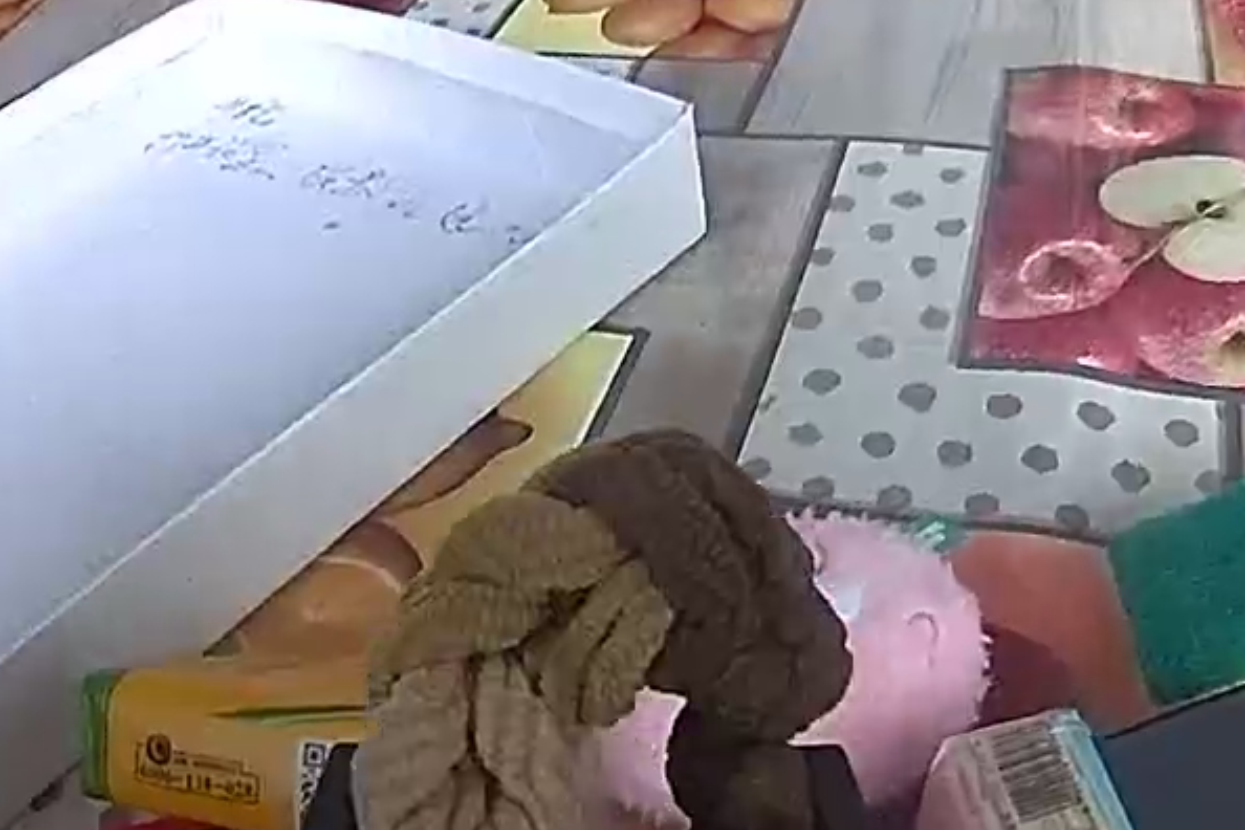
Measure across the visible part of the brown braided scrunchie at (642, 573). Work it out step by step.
Real span ≈ 3.7 cm
Opposite edges: (354, 782), (812, 809)
Span in the image = √((812 − 354)² + (809 − 782)²) = 459 px
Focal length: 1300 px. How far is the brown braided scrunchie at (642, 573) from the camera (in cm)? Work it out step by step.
Depth = focal length × real span ÷ span in the image = 1300 × 3.7 ÷ 459 = 10.5 cm
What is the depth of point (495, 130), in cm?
41.5
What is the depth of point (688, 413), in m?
0.32
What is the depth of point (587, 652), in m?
0.10
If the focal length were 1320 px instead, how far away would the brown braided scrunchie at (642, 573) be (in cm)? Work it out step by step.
Depth = focal length × real span ÷ span in the image = 1320 × 3.7 ÷ 459 = 10.6 cm
